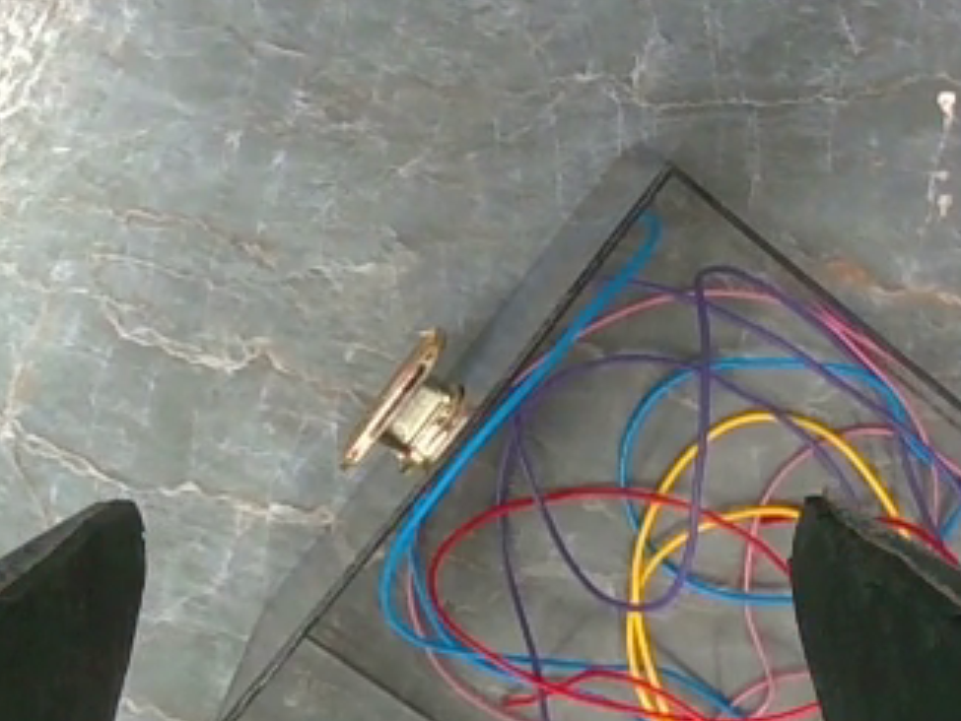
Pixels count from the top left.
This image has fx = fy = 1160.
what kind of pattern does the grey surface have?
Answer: it has a stone-like look with pale, crack-like veins running across it.
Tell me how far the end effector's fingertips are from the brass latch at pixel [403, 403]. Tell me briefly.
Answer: My estimate: 11.5 cm.
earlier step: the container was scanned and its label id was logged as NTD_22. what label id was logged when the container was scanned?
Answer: the label id logged was NTD_22.
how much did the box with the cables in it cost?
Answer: i can't tell the price of the box from a photo.
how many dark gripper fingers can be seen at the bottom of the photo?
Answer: there are two dark gripper fingers, one on each side.
